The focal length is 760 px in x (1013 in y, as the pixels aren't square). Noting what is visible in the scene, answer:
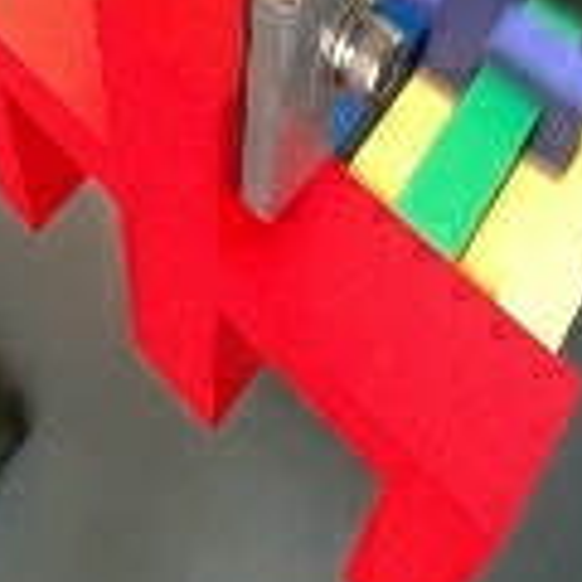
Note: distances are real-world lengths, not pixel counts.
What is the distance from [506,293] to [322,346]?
307 millimetres

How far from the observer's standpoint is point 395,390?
5.29 inches

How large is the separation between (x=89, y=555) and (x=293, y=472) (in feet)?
0.376

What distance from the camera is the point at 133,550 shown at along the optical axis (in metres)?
0.391

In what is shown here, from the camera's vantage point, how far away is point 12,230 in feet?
1.484

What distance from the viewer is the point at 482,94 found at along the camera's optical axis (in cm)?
44.1

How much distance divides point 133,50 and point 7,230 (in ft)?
1.169

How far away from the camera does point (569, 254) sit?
1.443ft

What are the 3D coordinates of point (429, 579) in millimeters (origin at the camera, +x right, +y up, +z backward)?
(25, -41, -150)

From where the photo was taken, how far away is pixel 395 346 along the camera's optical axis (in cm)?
13.7

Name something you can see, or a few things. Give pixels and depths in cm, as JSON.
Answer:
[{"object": "board", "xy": [540, 191], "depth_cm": 45.5}]

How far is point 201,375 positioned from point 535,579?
11.75 inches

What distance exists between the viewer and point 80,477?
0.401m

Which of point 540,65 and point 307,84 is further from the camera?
point 540,65

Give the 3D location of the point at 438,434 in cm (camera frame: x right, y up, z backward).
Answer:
(2.4, -1.8, -13.2)

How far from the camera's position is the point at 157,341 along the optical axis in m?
0.188

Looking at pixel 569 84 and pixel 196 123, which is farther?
pixel 569 84
